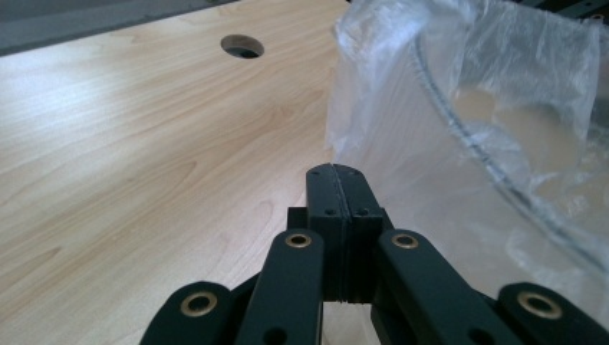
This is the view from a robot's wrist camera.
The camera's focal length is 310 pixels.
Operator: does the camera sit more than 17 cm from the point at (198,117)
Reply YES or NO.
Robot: YES
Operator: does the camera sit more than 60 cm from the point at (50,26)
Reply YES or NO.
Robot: YES
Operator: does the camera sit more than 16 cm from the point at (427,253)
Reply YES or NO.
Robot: NO
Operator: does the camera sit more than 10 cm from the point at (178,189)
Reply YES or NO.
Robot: YES
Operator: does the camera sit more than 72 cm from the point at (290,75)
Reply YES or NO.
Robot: NO
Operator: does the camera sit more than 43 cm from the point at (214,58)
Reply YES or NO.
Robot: NO
